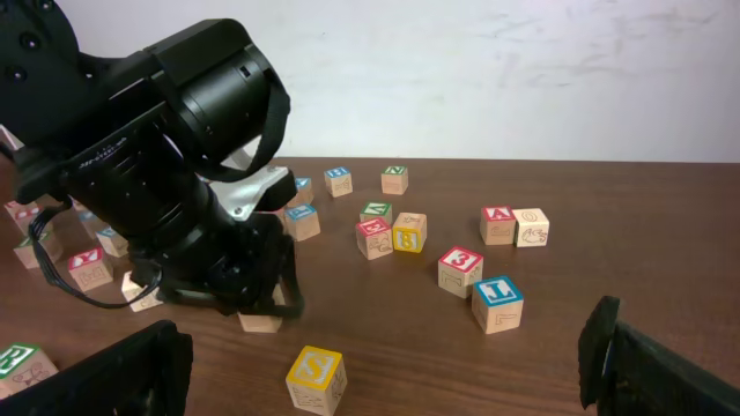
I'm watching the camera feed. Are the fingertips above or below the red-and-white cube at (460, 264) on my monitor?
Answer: below
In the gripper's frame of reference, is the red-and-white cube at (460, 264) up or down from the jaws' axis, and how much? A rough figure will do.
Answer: down 11 cm
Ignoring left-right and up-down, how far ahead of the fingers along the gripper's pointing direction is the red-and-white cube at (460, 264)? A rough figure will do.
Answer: ~21 cm
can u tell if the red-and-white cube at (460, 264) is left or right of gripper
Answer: right
